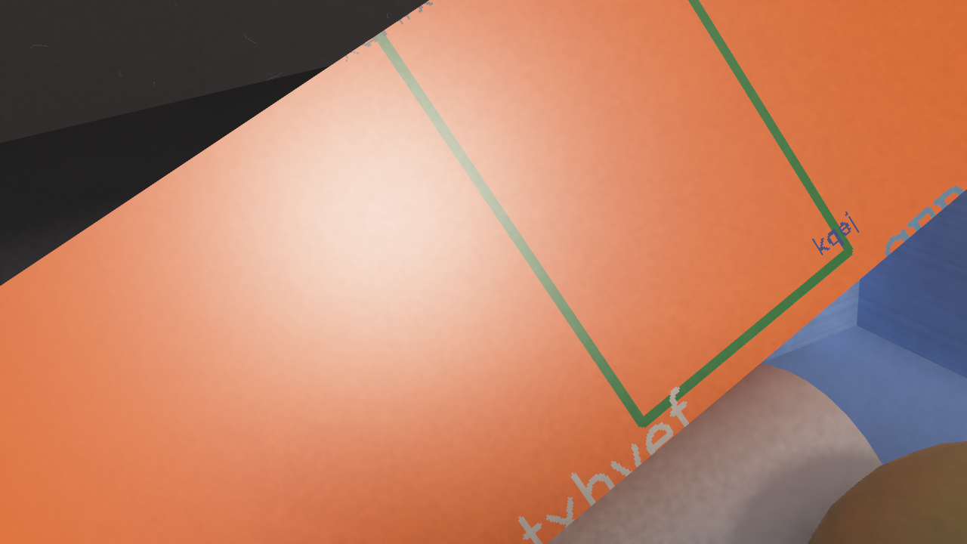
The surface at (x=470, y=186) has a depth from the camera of 183 mm.
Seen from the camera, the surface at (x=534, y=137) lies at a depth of 186 mm.
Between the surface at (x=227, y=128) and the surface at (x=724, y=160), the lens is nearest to the surface at (x=724, y=160).
